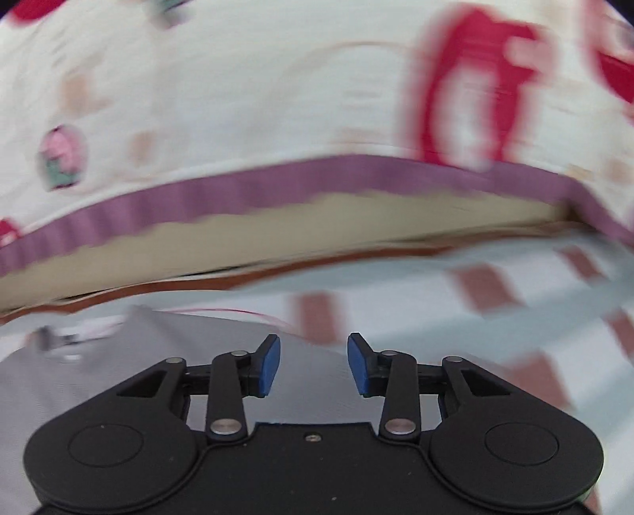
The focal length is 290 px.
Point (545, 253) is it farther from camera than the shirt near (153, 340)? Yes.
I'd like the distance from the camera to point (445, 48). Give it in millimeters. 174 millimeters.
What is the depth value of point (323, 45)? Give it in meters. 0.174 meters.
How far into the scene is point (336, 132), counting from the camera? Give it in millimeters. 228 millimeters.
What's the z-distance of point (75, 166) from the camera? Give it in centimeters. 20.0 centimeters.
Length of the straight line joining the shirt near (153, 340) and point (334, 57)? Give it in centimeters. 28.9 centimeters.
